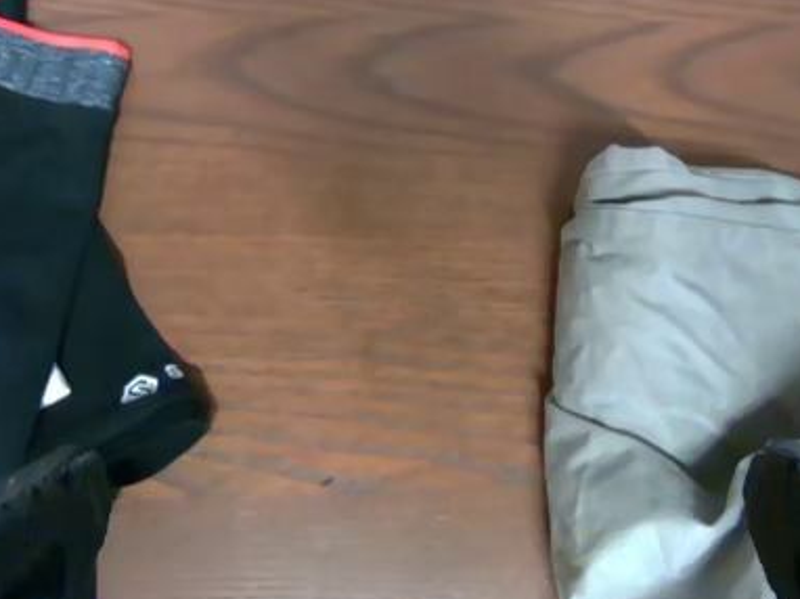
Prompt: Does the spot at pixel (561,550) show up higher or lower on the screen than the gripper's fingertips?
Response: Lower.

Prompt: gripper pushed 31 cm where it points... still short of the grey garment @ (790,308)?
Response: Nope.

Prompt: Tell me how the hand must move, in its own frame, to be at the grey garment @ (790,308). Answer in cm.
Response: Right by 19.5 cm, then down by 12.4 cm, then forward by 24.3 cm.

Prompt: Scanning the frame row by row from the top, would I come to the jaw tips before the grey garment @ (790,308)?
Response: Nope.

